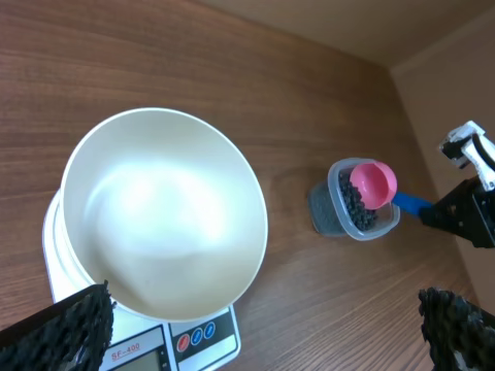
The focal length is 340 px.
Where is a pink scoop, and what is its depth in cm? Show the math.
Pixel: (373, 180)
Opposite edges: (364, 163), (386, 202)
Apparent span = sqrt((386 - 364)^2 + (202 - 163)^2) = 45 px
Actual span ≈ 6.6 cm
Depth = focal length * actual span / apparent span = 340 * 6.6 / 45 = 49.9 cm
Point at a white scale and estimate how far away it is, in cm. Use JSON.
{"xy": [195, 345], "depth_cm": 31.3}
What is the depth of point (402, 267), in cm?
64.1
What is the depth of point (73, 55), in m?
0.35
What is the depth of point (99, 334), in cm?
8.9
